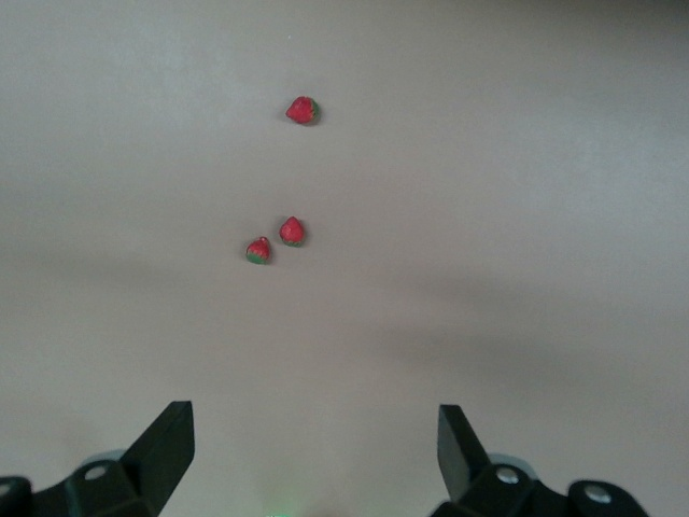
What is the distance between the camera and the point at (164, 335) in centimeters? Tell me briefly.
The scene depth at the point at (164, 335) is 60.4 cm.
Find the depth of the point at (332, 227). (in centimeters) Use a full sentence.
From where the picture was taken, the point at (332, 227) is about 56.7 cm away.
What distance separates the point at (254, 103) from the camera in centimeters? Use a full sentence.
Along the camera's viewing axis, the point at (254, 103) is 52.9 cm out.
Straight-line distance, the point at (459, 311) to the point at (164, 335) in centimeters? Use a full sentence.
The direct distance between the point at (459, 311) and the point at (164, 335) works out to 42.8 cm.
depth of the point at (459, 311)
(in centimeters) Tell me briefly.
The point at (459, 311) sits 59.3 cm from the camera.
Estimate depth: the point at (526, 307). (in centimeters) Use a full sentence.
In camera coordinates, the point at (526, 307) has a depth of 59.1 cm.
